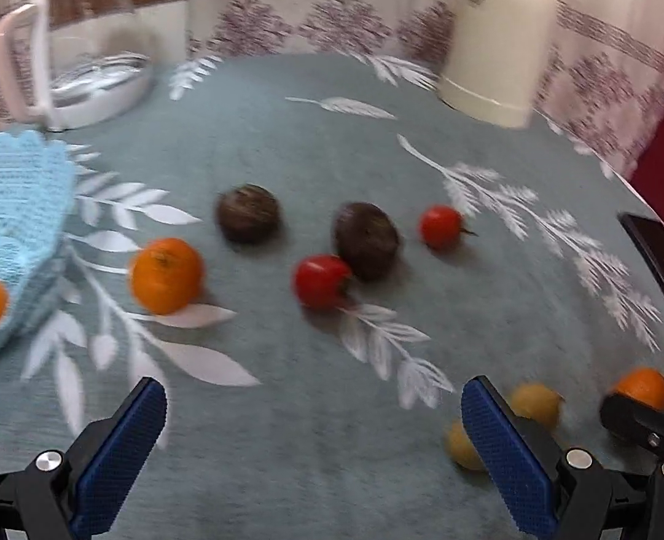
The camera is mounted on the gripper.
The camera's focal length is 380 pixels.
From the look of it, pixel (609, 475) is 2.2 inches from the camera.
The camera is separated from pixel (484, 432) by 3.7 inches.
The distance from the camera to pixel (236, 98) is 14.4 inches.
Looking through the camera, pixel (188, 156) is about 11.2 inches away.
In this photo, of pixel (459, 458) and pixel (386, 39), the one closer to the camera is pixel (459, 458).
